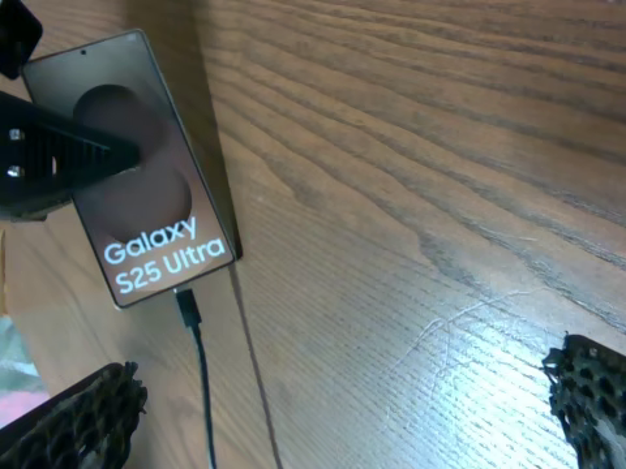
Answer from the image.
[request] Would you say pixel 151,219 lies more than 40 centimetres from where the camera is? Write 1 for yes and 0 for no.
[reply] 0
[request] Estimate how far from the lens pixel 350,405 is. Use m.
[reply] About 0.215 metres
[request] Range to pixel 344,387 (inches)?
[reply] About 8.5 inches
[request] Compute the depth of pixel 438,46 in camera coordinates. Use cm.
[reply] About 16.7 centimetres
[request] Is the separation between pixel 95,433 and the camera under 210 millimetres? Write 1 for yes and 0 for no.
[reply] 1
